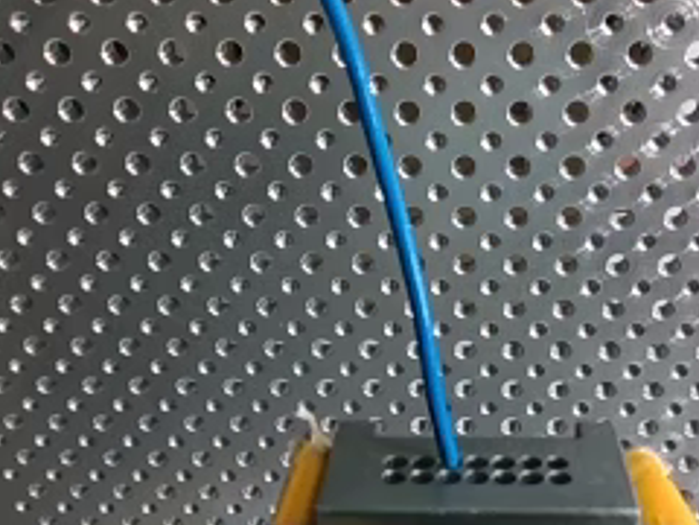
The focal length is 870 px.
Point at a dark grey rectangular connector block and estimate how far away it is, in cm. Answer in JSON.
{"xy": [537, 503], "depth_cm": 10.8}
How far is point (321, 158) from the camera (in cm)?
31.3
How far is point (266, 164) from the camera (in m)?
0.315
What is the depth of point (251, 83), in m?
0.300
